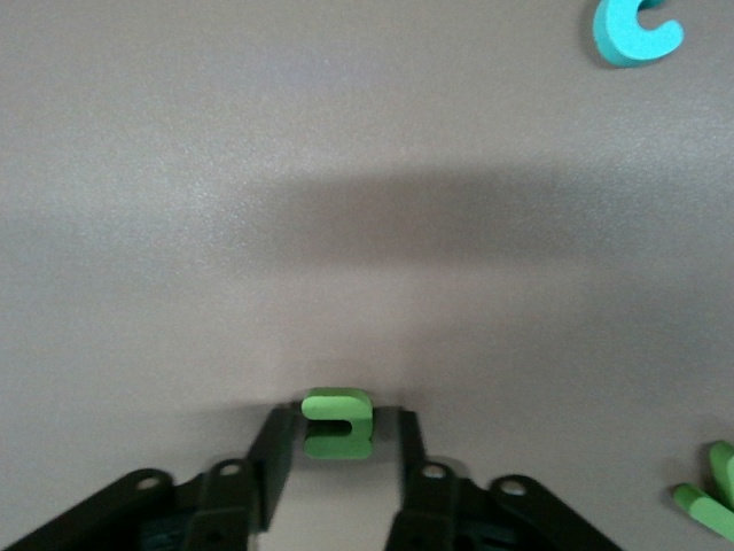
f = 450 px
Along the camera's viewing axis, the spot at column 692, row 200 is 146 mm out.
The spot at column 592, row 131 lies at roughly 142 mm from the camera.
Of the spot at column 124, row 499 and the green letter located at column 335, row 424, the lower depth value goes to the spot at column 124, row 499.
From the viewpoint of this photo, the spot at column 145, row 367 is 155 mm away.
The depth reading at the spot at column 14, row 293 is 151 mm.
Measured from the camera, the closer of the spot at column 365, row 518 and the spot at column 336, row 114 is the spot at column 336, row 114.
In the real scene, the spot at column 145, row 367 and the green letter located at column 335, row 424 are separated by 70 mm, point to point.
